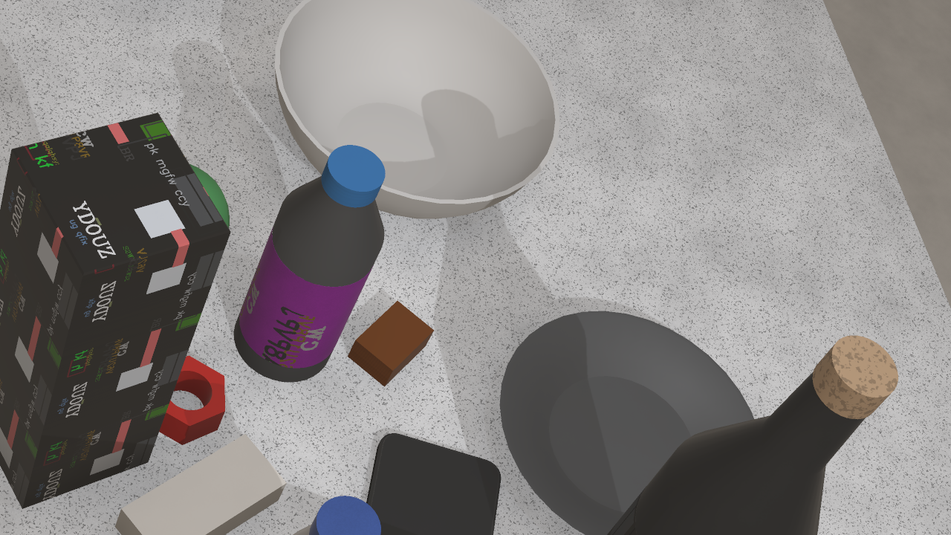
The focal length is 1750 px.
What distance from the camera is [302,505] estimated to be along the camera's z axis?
0.939m

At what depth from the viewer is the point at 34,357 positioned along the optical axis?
0.807 m

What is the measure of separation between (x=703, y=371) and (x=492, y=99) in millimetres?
224

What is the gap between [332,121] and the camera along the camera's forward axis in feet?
3.616

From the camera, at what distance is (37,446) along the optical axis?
83.8 centimetres

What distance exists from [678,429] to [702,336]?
80mm

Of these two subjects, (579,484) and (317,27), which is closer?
(579,484)

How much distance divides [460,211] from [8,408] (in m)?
0.297

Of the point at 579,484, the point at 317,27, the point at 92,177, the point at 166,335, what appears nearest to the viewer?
the point at 92,177

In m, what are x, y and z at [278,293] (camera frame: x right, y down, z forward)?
(-0.104, 0.014, 0.926)

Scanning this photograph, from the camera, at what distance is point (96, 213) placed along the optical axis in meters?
0.750

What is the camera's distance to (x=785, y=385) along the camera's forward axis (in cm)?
110.2

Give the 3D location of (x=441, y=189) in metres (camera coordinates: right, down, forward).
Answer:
(-0.021, -0.049, 1.098)

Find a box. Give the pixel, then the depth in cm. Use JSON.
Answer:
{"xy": [97, 300], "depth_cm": 75.4}

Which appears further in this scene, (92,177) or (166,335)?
(166,335)

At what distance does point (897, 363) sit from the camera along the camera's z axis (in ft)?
3.756

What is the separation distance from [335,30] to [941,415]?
461 millimetres

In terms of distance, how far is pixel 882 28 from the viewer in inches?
101.22
